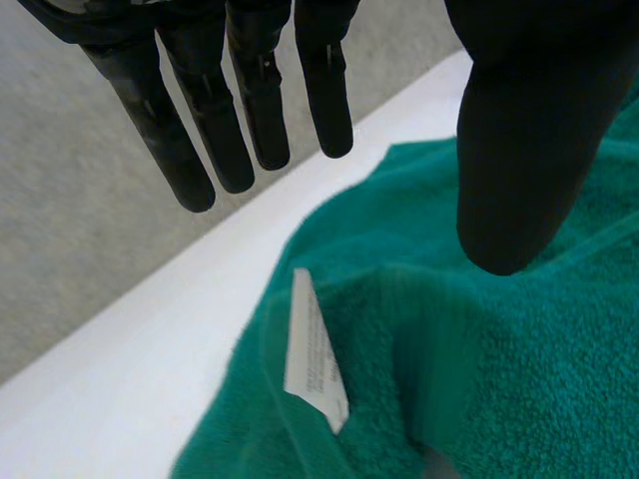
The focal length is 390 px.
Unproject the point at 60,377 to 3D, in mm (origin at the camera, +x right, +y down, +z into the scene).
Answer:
(-316, 164, 472)

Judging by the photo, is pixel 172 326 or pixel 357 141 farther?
pixel 357 141

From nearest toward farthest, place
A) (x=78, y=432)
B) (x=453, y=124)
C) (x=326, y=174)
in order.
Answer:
(x=78, y=432) → (x=453, y=124) → (x=326, y=174)

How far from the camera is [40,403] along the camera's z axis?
0.44 metres

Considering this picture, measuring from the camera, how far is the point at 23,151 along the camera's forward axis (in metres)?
0.53

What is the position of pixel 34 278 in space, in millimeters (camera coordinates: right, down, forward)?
(-409, 52, 556)

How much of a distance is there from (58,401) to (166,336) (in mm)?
137

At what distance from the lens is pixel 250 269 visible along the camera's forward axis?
45.4 centimetres

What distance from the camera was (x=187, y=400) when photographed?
31.3cm

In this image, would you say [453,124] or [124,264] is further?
[124,264]

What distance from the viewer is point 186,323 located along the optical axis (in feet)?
1.39

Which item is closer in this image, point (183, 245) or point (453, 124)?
point (453, 124)

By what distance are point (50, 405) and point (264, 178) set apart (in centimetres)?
46.1

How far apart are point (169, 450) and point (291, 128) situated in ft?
1.92

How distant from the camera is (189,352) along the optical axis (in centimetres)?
37.2

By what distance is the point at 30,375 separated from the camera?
529 mm

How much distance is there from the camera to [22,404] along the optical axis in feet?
1.52

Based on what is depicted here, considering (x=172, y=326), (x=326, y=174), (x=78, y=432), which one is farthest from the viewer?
(x=326, y=174)

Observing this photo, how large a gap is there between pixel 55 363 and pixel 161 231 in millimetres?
236

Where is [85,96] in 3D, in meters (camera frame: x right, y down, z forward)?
(-0.337, -0.210, 0.556)

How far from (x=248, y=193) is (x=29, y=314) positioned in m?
0.38

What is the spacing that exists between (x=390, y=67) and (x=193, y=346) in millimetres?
716

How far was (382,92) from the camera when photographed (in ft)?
2.74
